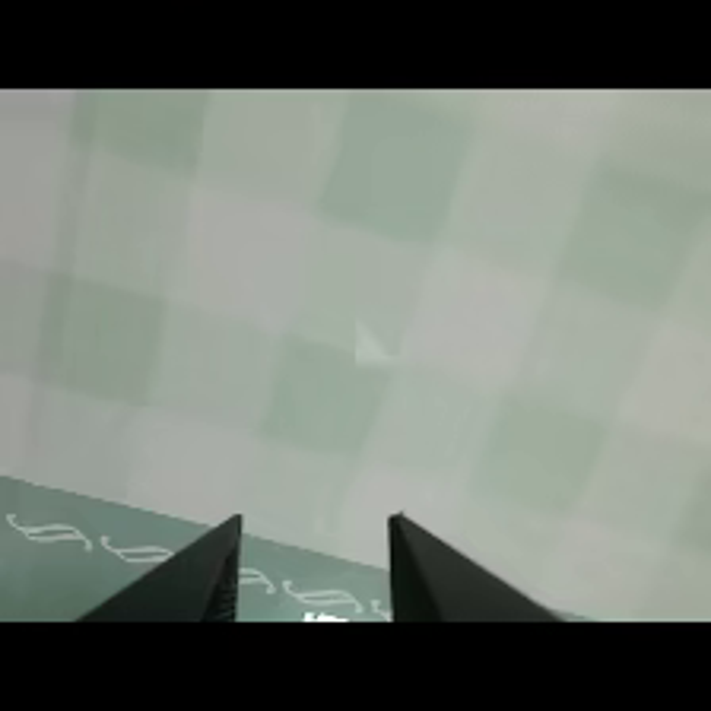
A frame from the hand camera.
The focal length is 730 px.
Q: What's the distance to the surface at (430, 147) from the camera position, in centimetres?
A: approx. 22 centimetres
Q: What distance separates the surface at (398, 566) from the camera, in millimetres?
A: approx. 181 millimetres
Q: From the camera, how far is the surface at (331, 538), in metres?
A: approx. 0.28 metres
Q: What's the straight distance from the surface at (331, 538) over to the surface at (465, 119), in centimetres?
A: approx. 15 centimetres
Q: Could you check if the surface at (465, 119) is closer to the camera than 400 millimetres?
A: yes
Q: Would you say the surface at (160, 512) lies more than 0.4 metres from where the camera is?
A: no
